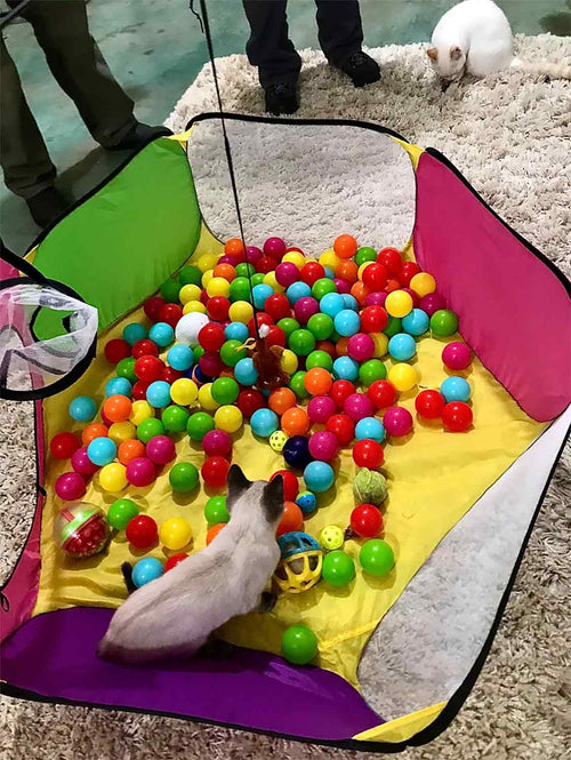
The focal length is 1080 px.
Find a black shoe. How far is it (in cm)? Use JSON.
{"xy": [139, 136], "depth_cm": 344.2}
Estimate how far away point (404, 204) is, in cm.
302.1
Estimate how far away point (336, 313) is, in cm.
270.3
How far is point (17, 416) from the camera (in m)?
2.700
